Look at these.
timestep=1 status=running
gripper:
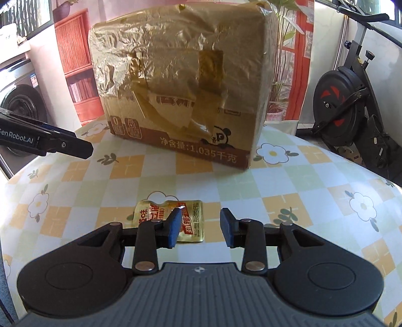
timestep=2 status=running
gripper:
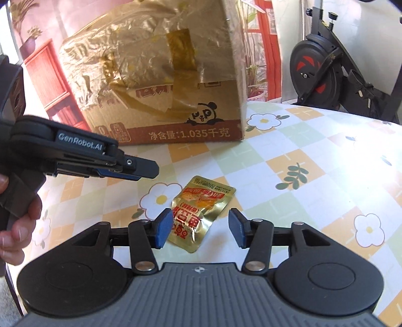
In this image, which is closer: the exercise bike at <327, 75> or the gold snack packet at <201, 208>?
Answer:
gold snack packet
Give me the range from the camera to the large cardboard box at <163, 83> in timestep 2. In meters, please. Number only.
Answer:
0.226
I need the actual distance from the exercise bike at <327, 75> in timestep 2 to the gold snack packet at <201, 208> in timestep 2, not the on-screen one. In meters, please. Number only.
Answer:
1.075
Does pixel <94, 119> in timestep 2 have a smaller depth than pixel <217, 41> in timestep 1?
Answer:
no
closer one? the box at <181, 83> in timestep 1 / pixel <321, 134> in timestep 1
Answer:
box at <181, 83> in timestep 1
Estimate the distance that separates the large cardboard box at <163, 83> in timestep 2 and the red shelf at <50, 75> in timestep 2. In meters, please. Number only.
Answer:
0.780
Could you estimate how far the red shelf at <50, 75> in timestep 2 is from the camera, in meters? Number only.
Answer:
0.577
